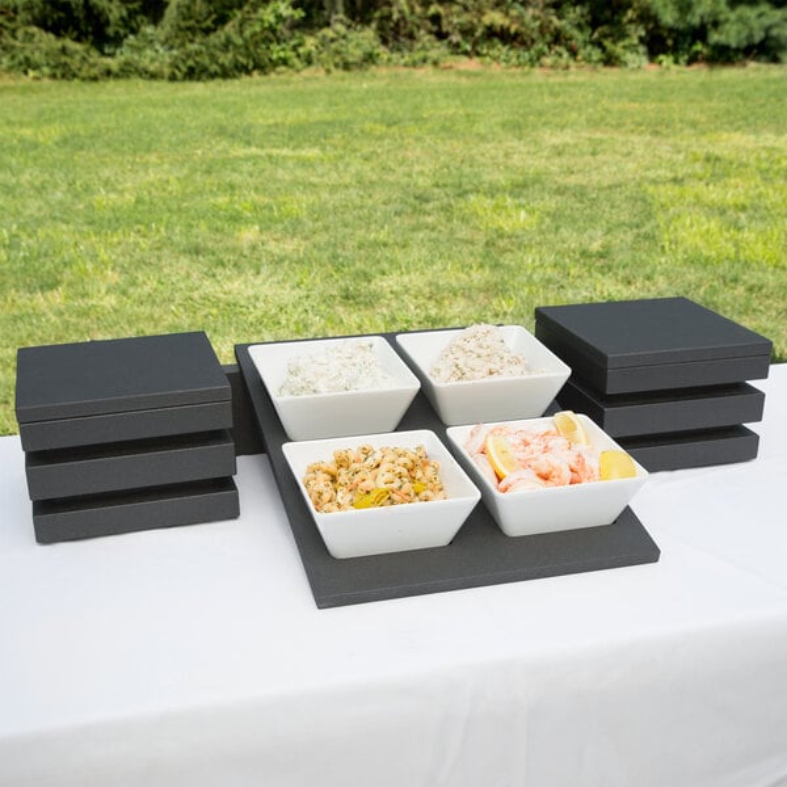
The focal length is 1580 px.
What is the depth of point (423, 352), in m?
2.23
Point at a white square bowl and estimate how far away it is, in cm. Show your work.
Pixel: (552, 499)
Edges: (468, 472), (631, 496)
Span in the image = sqrt((631 - 468)^2 + (496 - 472)^2) = 165 px
True span: about 18.7 cm
Distance = focal length * true span / span in the image = 1580 * 18.7 / 165 = 179.1 cm
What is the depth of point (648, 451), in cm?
203.6
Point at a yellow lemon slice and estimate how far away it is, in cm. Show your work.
Pixel: (500, 455)
Edges: (491, 434), (509, 474)
Span in the image = sqrt((509 - 491)^2 + (474 - 434)^2) = 44 px
True span: about 5.1 cm
Distance = focal length * true span / span in the image = 1580 * 5.1 / 44 = 183.1 cm
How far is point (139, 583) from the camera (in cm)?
177.5
